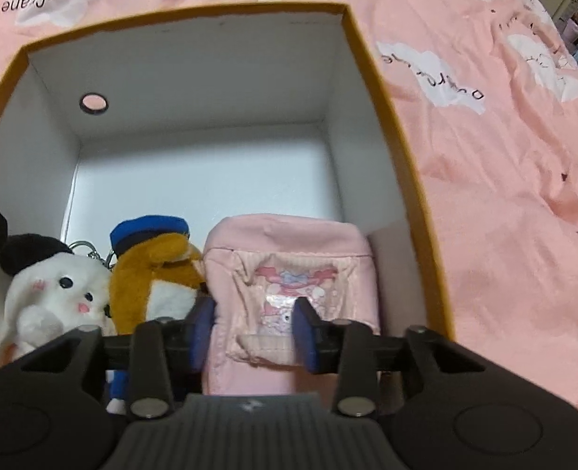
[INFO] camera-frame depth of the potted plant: Not in the image
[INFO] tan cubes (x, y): Can't see any tan cubes
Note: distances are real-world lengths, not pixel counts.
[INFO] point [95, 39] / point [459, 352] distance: 24.5 cm
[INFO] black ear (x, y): [35, 251]
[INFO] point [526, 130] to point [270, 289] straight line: 39.6 cm
